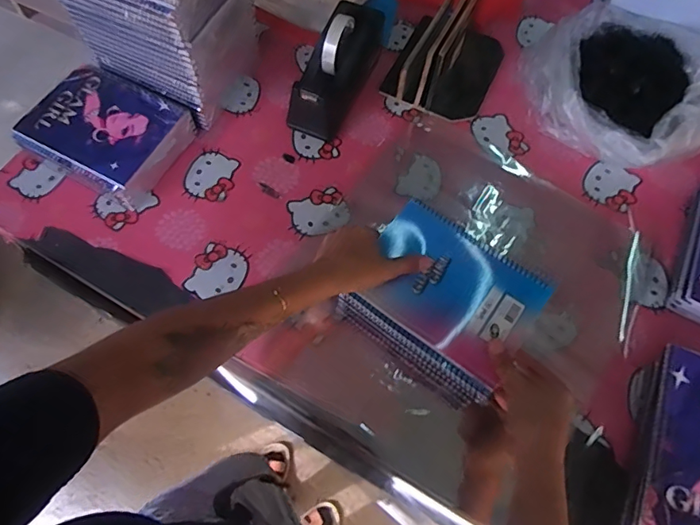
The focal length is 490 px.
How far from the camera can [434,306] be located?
1.882 feet

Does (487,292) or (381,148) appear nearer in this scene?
(487,292)

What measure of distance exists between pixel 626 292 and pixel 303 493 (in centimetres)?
105.3

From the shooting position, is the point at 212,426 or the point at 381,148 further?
the point at 212,426

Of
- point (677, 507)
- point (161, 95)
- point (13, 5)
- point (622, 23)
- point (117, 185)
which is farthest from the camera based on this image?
point (13, 5)

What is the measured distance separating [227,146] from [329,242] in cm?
27.1

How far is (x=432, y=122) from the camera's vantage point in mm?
757

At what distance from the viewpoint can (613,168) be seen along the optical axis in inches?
28.92

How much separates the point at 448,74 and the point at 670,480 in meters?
0.60

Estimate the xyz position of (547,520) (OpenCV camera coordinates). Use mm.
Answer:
(162, 211, 435)

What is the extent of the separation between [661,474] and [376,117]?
1.838ft

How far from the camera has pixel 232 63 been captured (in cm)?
69.6

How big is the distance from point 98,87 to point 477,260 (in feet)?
1.94

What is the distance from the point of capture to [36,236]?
647 mm

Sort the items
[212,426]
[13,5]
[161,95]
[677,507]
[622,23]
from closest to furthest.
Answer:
[677,507] → [161,95] → [622,23] → [212,426] → [13,5]

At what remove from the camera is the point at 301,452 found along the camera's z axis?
1402 millimetres

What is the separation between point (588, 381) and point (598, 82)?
40.8 centimetres

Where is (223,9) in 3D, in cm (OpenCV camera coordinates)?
(-17.0, -33.8, 61.4)

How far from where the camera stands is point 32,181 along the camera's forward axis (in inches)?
26.83

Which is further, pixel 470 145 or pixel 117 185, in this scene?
pixel 470 145

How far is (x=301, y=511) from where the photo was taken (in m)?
1.37

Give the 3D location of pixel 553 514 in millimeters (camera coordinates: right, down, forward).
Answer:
(167, 206, 435)

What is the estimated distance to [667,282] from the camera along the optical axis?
66.9 cm
